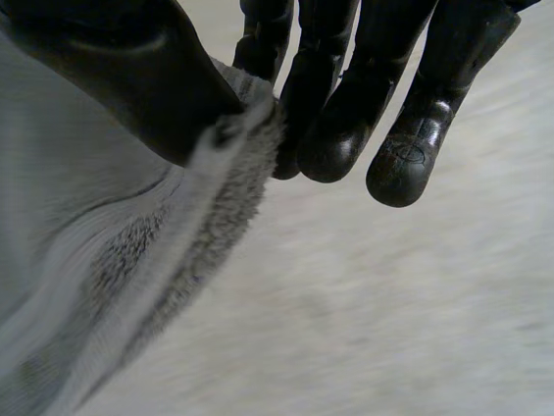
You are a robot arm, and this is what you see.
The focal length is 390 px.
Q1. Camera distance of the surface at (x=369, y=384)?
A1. 21 inches, roughly.

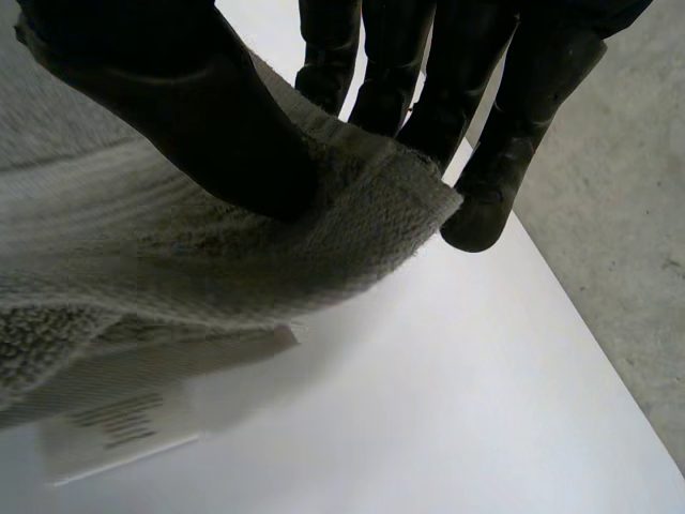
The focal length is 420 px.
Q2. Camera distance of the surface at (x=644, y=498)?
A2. 15 inches, roughly.

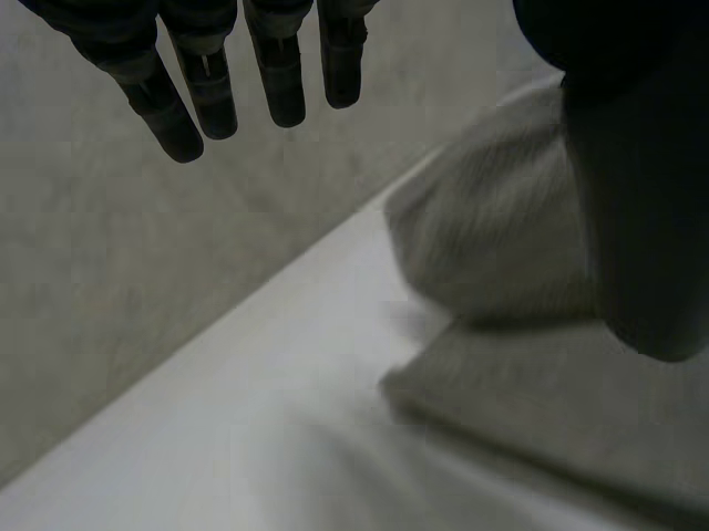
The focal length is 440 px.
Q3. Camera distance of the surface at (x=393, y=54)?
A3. 31 inches, roughly.

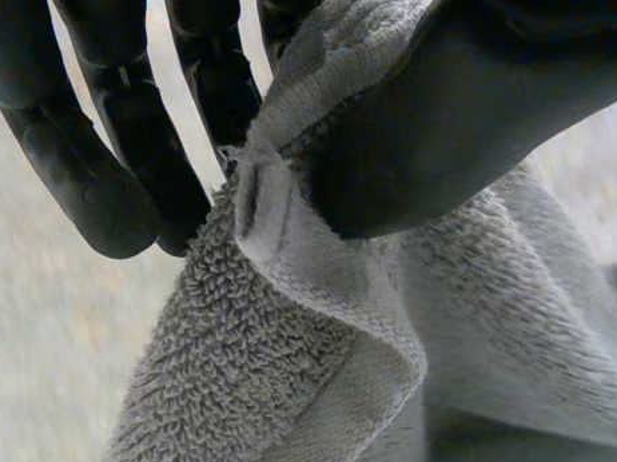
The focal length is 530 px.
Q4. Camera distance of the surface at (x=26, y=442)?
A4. 19 inches, roughly.

